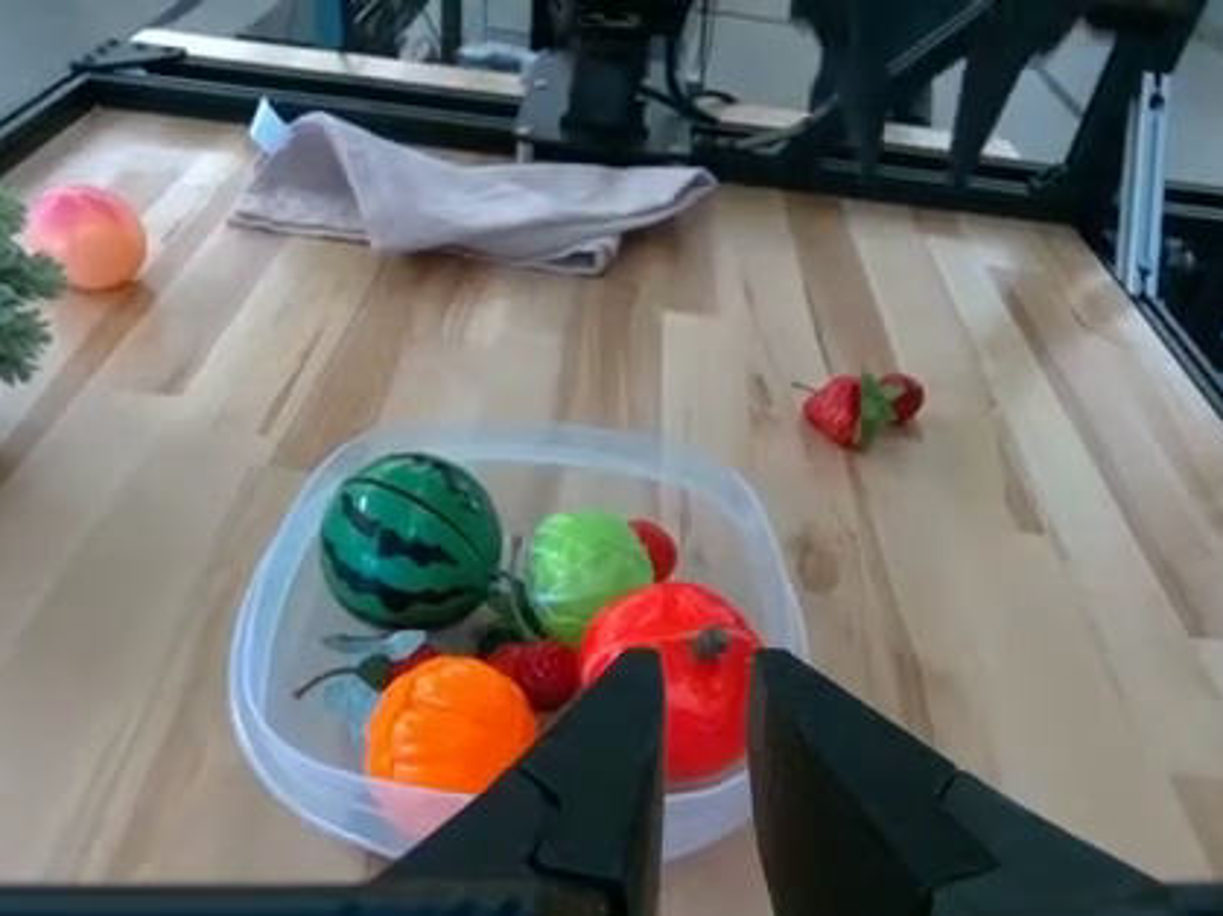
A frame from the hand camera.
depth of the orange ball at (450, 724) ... 26cm
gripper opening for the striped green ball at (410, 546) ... 6cm
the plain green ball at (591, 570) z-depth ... 31cm
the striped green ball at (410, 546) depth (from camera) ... 31cm
